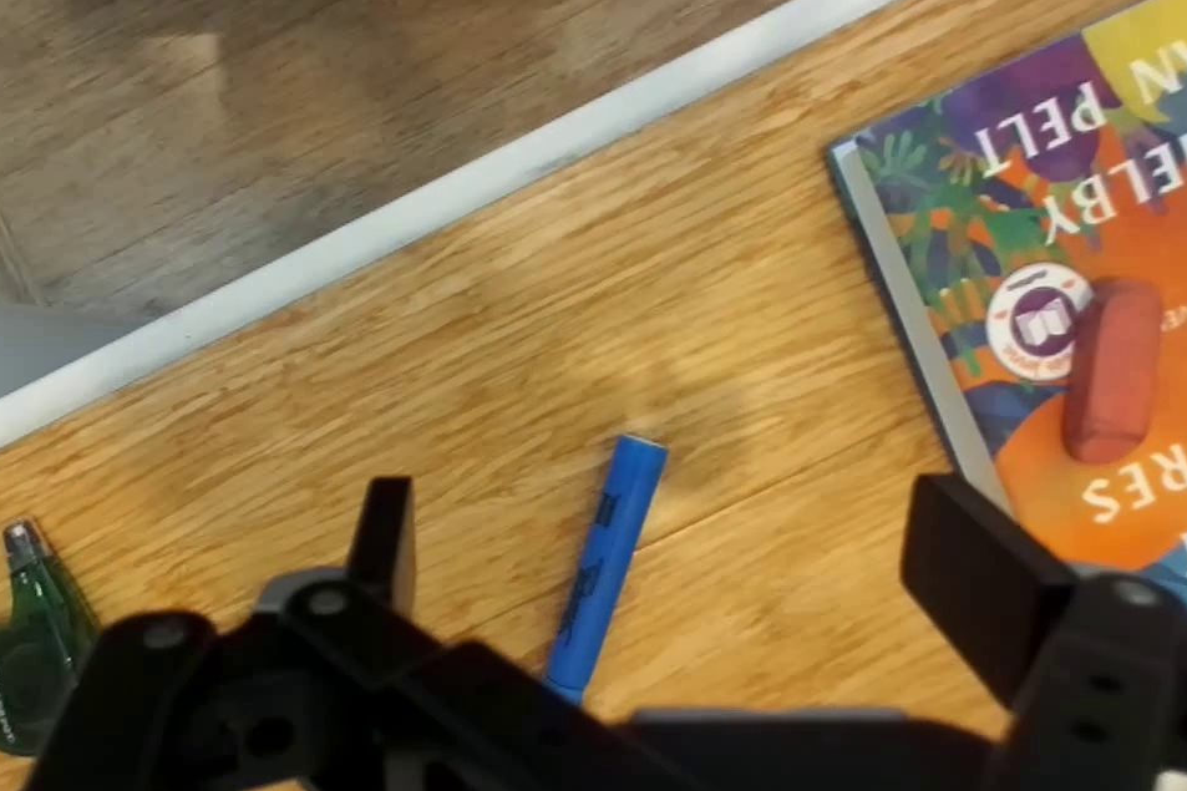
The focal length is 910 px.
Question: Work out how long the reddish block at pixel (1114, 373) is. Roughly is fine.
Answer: approximately 6 centimeters

